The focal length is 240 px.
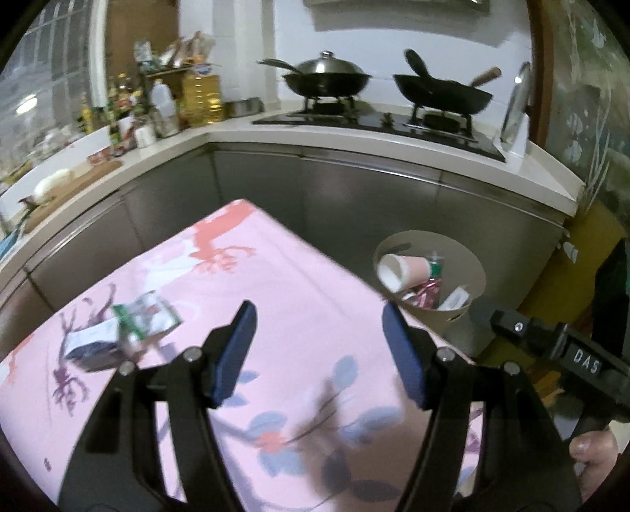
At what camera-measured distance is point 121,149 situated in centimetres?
70.9

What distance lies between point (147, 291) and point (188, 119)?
87.6 cm

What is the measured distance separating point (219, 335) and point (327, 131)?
581 mm

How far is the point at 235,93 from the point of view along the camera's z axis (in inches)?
40.06

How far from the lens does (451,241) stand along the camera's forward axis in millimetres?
448

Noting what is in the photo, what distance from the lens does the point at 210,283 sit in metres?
0.33

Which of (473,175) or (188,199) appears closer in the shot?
(473,175)

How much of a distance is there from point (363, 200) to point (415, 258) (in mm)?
253

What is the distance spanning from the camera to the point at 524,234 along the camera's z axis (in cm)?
43.9

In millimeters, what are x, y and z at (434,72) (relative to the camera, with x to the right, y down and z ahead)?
(463, -715, 703)

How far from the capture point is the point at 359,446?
17.4 centimetres

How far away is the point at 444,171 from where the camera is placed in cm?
47.5

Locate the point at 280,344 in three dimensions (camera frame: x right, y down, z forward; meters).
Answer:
(-0.044, 0.109, 0.262)

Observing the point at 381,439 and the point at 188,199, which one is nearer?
the point at 381,439

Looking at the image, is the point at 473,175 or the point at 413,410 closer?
the point at 413,410

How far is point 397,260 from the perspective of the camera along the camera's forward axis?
0.40 metres

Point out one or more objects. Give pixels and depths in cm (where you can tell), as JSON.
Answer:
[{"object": "beige round bin", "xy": [467, 252], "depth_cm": 42.1}, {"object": "pink cloth table", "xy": [295, 299], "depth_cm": 30.9}, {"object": "small dark carton", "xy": [95, 349]}, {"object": "pink paper cup", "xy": [406, 270], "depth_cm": 39.3}, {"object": "green-and-white wrapper", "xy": [144, 315], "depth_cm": 24.4}]

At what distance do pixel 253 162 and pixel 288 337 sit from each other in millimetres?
610
